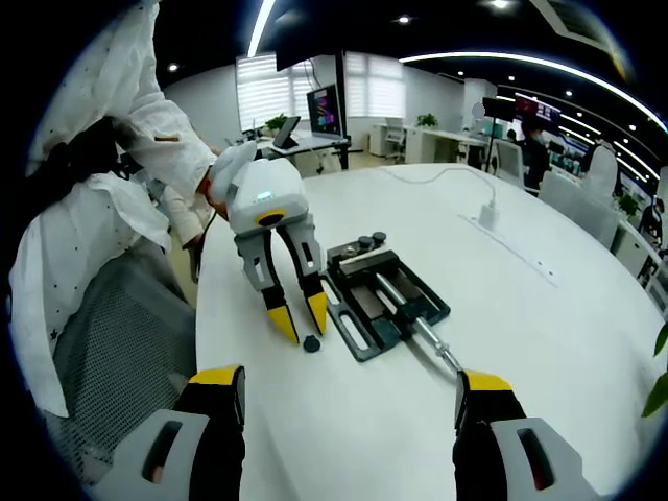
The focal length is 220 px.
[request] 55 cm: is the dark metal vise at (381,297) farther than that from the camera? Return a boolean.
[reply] False
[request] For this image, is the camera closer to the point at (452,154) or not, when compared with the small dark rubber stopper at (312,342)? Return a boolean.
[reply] False
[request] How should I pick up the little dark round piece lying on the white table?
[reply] Grip it gently by its sides with the fingertips so it doesn't slip or roll away.
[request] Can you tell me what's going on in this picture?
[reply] In an office, a hand-held gripper with yellow-tipped fingers reaches toward a small dark piece beside a black metal device on a white table, seen through a wide-angle camera.
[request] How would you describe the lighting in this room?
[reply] Bright, with overexposed white surfaces
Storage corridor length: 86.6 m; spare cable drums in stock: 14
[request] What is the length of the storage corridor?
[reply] The storage corridor is 86.6 m long.
